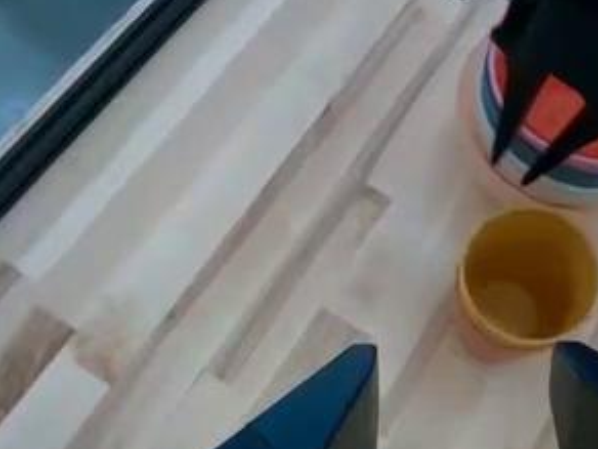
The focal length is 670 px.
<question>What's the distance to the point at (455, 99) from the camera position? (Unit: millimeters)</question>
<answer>554</answer>
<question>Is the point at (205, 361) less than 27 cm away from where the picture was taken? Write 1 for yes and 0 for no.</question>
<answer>0</answer>
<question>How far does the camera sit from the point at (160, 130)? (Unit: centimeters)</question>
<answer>54.3</answer>
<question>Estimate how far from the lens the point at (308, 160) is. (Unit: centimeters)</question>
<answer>53.1</answer>
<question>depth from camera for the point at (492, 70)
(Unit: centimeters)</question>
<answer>43.7</answer>
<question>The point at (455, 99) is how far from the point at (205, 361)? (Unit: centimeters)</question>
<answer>29.3</answer>
